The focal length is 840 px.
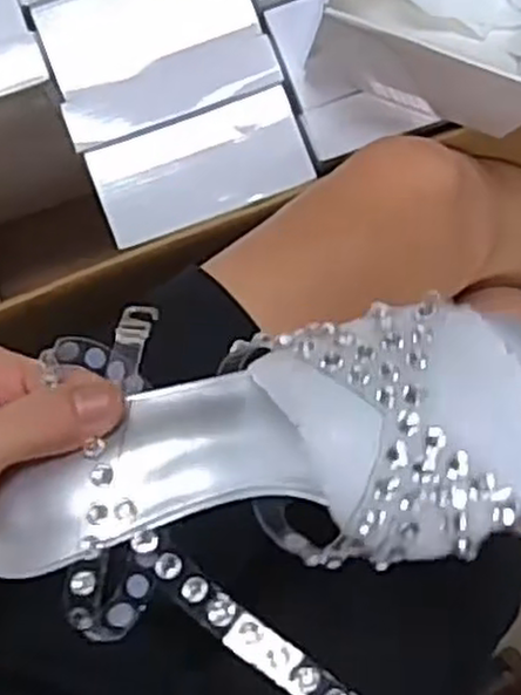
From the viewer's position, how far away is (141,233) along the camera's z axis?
534 mm

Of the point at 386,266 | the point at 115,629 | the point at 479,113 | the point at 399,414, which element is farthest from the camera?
the point at 479,113

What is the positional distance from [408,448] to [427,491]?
0.015m

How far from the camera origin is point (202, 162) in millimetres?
538

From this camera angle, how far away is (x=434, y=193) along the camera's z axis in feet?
1.424

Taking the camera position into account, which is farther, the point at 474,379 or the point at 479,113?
the point at 479,113

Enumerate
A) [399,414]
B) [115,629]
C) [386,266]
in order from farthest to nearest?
[386,266]
[115,629]
[399,414]

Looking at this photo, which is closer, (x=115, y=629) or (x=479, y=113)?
(x=115, y=629)

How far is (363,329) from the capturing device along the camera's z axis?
0.961ft

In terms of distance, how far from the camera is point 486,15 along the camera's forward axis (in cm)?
51.5

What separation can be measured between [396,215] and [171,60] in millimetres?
215

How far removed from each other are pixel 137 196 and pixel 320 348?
285mm

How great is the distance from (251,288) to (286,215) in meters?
0.054

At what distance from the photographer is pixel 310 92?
52.9cm

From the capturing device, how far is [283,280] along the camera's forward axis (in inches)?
16.92

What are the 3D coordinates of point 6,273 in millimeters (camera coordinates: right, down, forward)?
(-244, -73, 814)

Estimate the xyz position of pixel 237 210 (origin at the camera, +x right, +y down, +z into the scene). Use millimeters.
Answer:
(-15, -89, 535)

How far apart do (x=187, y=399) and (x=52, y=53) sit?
12.69 inches

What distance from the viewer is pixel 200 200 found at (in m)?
0.537

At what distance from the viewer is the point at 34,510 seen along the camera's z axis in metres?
0.301

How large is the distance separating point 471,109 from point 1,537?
0.377 meters

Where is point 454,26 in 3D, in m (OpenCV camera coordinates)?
(0.124, -0.205, 0.513)
